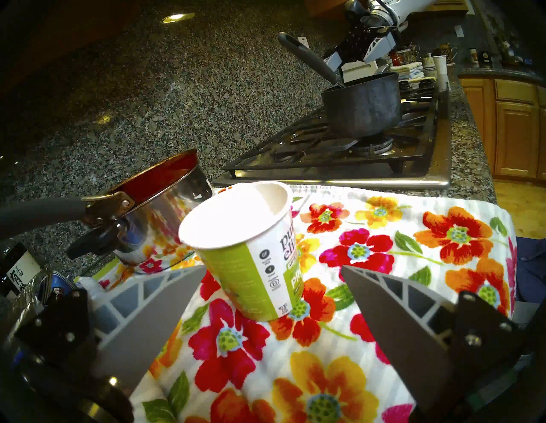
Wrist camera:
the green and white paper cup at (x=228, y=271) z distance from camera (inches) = 5
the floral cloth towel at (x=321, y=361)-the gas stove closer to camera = floral cloth towel
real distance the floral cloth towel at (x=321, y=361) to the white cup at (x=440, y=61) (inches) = 62
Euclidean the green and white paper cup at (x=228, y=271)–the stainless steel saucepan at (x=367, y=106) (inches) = 14
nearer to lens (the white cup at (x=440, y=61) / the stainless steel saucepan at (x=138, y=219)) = stainless steel saucepan
